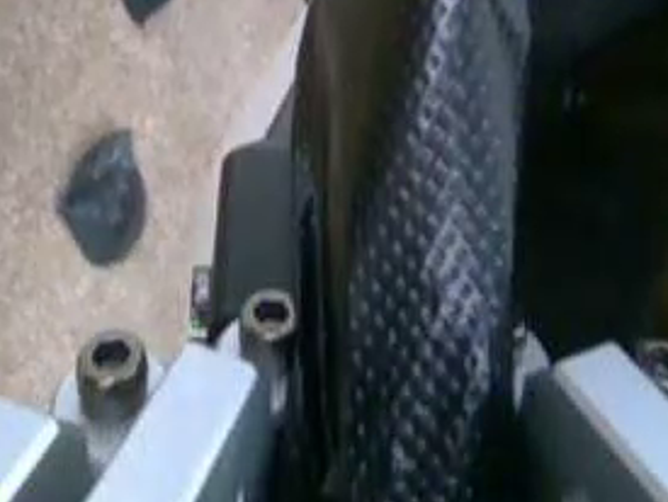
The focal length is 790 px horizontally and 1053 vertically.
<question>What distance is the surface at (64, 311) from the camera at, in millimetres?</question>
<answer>about 460 millimetres</answer>
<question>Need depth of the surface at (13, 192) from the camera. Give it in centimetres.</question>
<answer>about 42.3 centimetres</answer>
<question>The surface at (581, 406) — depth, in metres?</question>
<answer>about 0.084 metres</answer>
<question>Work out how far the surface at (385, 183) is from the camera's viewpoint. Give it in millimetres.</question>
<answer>about 85 millimetres</answer>
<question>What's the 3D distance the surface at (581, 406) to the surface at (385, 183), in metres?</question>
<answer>about 0.026 metres</answer>
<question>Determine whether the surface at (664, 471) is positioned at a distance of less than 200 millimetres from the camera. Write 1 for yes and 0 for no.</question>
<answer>1</answer>
